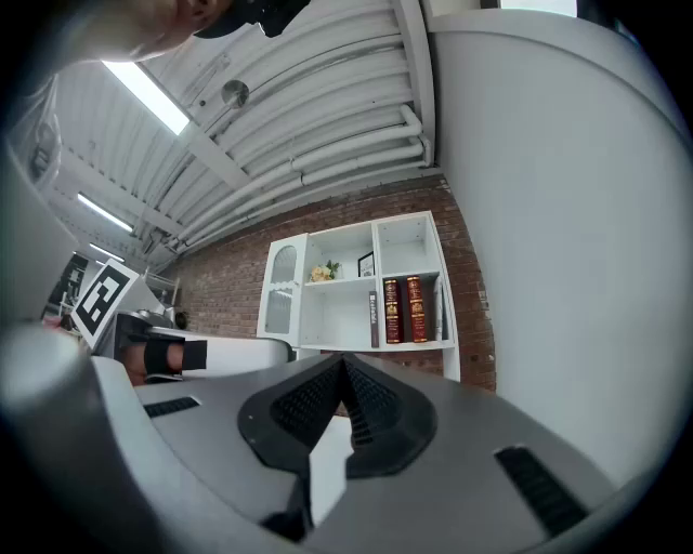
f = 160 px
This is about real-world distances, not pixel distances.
Euclidean pixel (449, 240)–pixel (345, 264): 722 mm
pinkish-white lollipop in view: no
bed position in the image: bed not found
